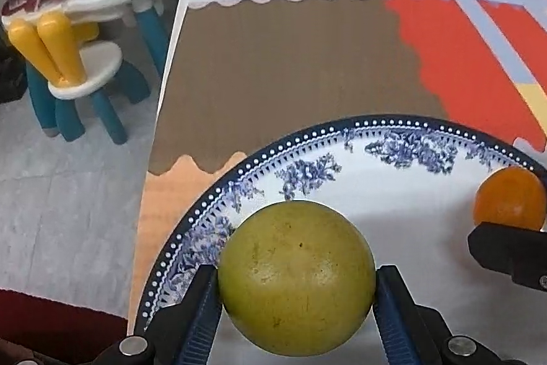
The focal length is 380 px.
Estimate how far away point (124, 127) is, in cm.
118.8
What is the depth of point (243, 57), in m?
0.241
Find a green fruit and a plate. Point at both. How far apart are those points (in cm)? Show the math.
Green fruit: pixel (295, 271), depth: about 9.4 cm
Plate: pixel (406, 179), depth: about 17.4 cm
Gap in the image plane: about 5.6 cm
Depth gap = 17.4 - 9.4 = 8.0 cm
Straight-line distance = sqrt(gap in the image plane^2 + depth gap^2) = sqrt(5.6^2 + 8.0^2) = 9.8 cm
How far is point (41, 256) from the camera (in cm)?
91.5
